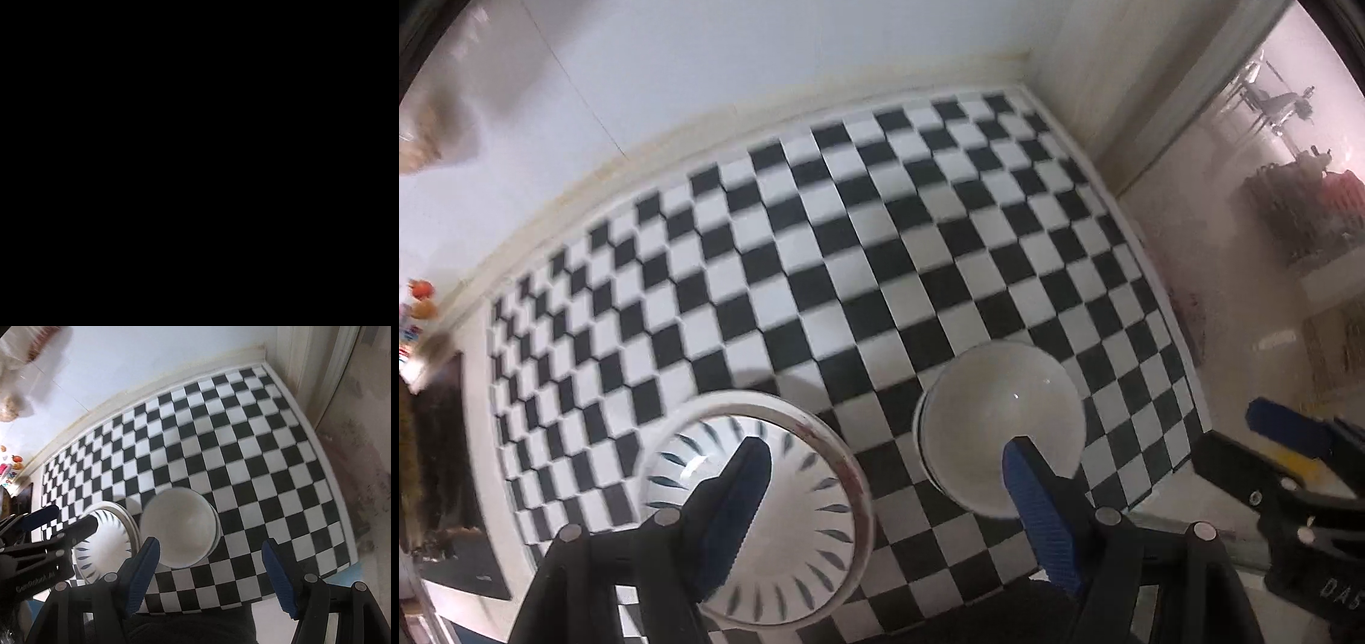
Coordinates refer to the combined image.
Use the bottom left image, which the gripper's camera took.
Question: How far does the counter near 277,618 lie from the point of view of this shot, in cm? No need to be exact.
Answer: 77 centimetres

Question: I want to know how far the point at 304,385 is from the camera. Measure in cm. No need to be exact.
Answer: 42 centimetres

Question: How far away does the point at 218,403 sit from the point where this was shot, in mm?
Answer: 390 millimetres

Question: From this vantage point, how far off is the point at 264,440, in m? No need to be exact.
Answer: 0.34 metres

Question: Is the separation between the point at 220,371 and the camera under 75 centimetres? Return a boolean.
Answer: True

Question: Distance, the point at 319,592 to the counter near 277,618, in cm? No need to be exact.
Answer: 108 centimetres

